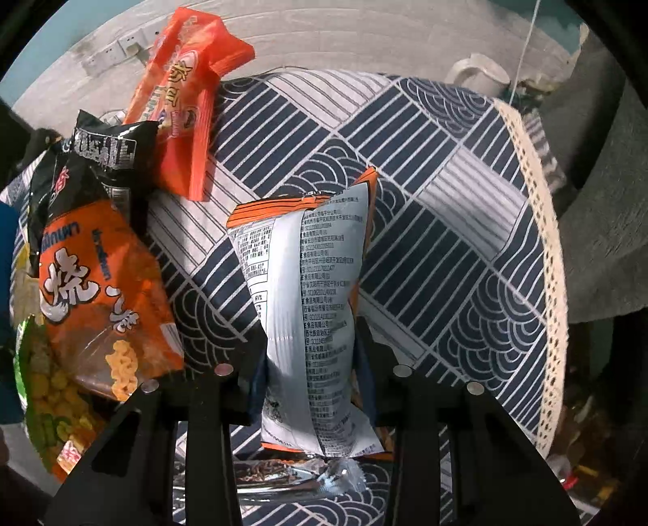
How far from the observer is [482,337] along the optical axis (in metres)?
0.14

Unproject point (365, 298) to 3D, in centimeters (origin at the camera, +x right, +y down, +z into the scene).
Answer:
(3.2, 2.2, 14.9)

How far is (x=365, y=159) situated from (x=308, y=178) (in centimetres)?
4.2

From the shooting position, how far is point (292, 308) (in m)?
0.09

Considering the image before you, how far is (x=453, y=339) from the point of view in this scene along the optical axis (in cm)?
13.9

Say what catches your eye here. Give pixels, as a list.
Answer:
- silver wrapper (300,478)

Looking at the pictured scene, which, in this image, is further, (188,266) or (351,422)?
(188,266)

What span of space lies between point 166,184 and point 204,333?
0.11 metres

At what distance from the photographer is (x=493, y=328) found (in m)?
0.14

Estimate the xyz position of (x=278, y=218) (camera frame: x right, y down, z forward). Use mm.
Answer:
(-14, -18, 99)

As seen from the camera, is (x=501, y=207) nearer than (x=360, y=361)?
No

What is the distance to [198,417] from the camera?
0.05 metres

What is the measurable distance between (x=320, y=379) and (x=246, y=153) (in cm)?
15.2

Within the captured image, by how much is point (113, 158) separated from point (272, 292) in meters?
0.14

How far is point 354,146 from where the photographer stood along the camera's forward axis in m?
0.16

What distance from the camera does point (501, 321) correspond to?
5.29 inches

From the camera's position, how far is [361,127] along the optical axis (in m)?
0.16

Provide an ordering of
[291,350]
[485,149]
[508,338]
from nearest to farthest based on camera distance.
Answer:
[291,350]
[508,338]
[485,149]
